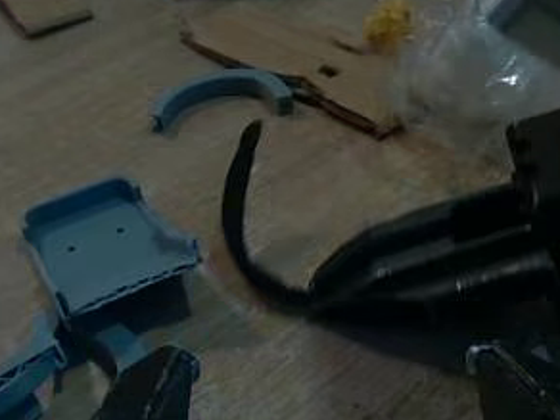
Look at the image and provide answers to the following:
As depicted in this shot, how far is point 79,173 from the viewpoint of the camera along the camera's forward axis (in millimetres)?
339

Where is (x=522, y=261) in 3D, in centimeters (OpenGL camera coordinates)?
(6.9, -1.5, -22.1)

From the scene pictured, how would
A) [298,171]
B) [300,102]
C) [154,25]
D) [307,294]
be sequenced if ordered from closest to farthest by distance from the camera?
1. [307,294]
2. [298,171]
3. [300,102]
4. [154,25]

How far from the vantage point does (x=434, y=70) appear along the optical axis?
342 millimetres

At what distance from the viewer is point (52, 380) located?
0.804ft

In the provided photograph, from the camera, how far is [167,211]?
309mm

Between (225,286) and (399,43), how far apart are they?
0.589 ft

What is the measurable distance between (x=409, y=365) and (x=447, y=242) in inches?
1.54

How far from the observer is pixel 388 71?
368 mm

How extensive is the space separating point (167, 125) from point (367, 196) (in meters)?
0.107

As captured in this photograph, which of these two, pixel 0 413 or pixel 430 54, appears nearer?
pixel 0 413

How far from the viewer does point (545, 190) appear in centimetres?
20.9

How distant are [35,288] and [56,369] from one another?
4.5 centimetres

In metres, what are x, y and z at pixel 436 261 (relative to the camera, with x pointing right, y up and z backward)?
(0.046, -0.016, -0.233)

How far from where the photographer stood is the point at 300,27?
41.4 cm

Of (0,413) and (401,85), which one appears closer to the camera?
(0,413)

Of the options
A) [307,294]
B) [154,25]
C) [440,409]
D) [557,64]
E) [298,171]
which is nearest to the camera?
[557,64]

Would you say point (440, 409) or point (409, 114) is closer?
point (440, 409)

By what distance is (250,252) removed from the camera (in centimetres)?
28.4

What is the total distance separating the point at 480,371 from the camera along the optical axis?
11.1cm

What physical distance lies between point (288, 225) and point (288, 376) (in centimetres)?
7.4

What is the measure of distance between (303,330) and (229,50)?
19.5cm

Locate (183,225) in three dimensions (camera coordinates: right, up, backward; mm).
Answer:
(-37, -6, -301)
